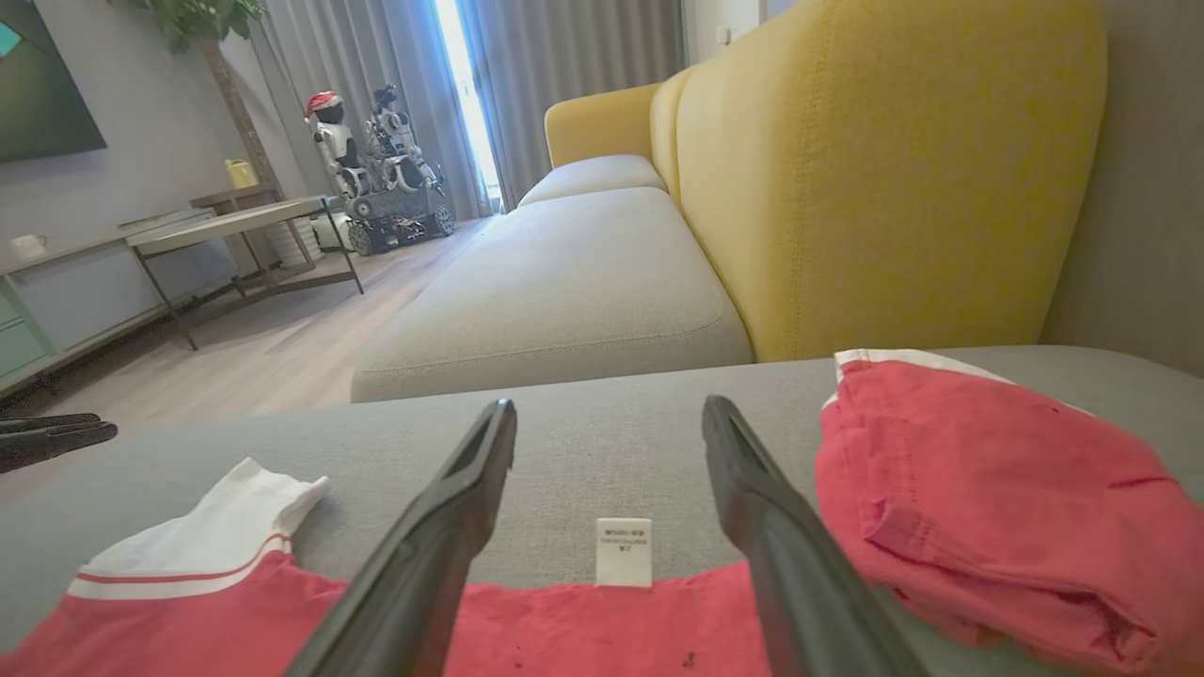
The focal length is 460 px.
Operator: need width of the label
Report lengths in inches.
Robot: 1.1
Operator: Could you check which is nearer to the camera, the yellow backrest or the label?
Robot: label
Operator: How far is the label located from the yellow backrest, in inches?
Robot: 16.8
